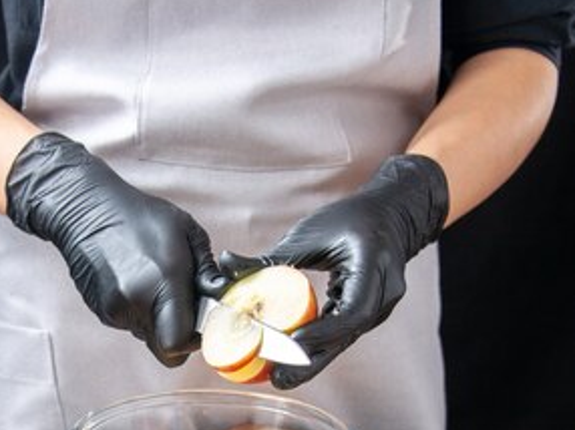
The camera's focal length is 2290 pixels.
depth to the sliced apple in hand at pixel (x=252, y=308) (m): 1.41
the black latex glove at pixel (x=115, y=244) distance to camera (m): 1.47
